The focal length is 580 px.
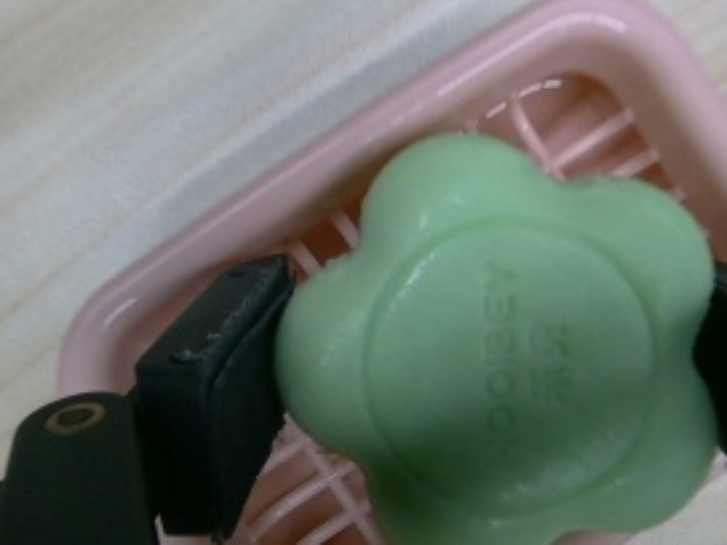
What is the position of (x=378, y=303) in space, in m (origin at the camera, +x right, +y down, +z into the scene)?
(0.002, 0.004, 0.071)

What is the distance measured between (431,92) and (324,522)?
0.277ft

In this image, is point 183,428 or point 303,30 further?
point 303,30

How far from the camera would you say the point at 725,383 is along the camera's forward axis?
0.247ft

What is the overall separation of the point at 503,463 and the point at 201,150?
94mm

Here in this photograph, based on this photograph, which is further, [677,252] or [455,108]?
[455,108]

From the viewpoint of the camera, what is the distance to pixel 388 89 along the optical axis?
0.13m

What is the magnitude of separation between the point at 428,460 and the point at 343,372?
15mm

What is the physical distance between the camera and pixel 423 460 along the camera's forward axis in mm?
73

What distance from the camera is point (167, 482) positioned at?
2.79 inches

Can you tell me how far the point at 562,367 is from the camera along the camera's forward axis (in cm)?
6.9

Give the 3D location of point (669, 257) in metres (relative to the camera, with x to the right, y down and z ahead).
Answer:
(0.038, -0.002, 0.069)

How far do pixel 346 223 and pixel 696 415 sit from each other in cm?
6.7

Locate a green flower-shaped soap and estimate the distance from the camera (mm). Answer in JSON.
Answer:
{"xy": [506, 337], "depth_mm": 69}

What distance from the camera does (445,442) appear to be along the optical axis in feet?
0.24

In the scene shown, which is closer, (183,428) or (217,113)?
(183,428)

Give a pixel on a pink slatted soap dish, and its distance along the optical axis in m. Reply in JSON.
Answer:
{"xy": [613, 44], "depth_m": 0.094}

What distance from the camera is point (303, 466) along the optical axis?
0.12 m

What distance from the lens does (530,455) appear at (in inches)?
2.80
